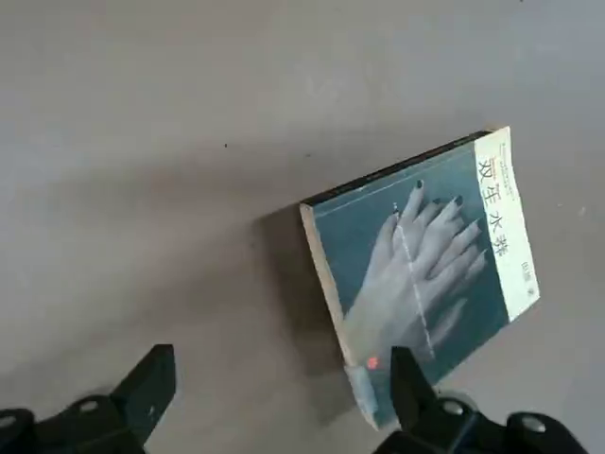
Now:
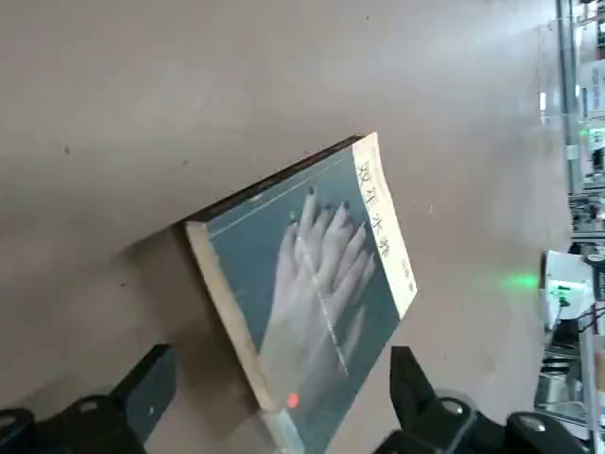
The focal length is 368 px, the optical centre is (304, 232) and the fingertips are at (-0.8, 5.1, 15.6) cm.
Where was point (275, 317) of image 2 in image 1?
[365, 290]
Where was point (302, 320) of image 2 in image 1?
[391, 298]
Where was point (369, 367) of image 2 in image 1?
[461, 356]
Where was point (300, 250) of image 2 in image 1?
[398, 237]
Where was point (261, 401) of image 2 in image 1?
[345, 356]
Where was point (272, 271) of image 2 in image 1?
[368, 251]
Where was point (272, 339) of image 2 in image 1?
[359, 308]
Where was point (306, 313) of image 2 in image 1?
[397, 293]
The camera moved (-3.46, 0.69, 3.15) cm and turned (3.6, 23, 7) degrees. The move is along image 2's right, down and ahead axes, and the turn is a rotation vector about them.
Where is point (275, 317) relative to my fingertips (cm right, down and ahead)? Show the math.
In image 1: (365, 290)
Lens distortion: small
Corrected for the turn = (365, 290) rotated by (-3.6, -23, -7) degrees = (224, 316)
Disparity in x = 224 − 275 = -51 px
Pixels from centre = 224 − 304 = -80 px
Depth = (focal length × move right − pixels from centre × move ahead) / disparity = (368 × (-3.46) − (-80) × 3.15) / (-51) = (-1273.28 − (-252)) / (-51) = -1021.28 / (-51) = 20.0 cm
Right of the camera = (x − centre x) × depth / focal length = (275 − 304) × 20.0 / 368 = -1.6 cm
Down from the camera = (y − centre y) × depth / focal length = (317 − 232) × 20.0 / 368 = 4.6 cm
From the fingertips = (right, down, depth) − fingertips = (-1.6, 4.6, 20.0) − (-0.8, 5.1, 15.6) = (-0.8, -0.5, 4.4) cm
Between the fingers? no
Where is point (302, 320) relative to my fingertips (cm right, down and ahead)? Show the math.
In image 1: (391, 298)
Lens distortion: small
Corrected for the turn = (391, 298) rotated by (-3.6, -23, -7) degrees = (250, 319)
Disparity in x = 250 − 302 = -52 px
Pixels from centre = 250 − 304 = -54 px
Depth = (focal length × move right − pixels from centre × move ahead) / disparity = (368 × (-3.46) − (-54) × 3.15) / (-52) = (-1273.28 − (-170.1)) / (-52) = -1103.18 / (-52) = 21.2 cm
Right of the camera = (x − centre x) × depth / focal length = (302 − 304) × 21.2 / 368 = -0.1 cm
Down from the camera = (y − centre y) × depth / focal length = (320 − 232) × 21.2 / 368 = 5.1 cm
From the fingertips = (right, down, depth) − fingertips = (-0.1, 5.1, 21.2) − (-0.8, 5.1, 15.6) = (0.7, 0.0, 5.6) cm
Between the fingers? no
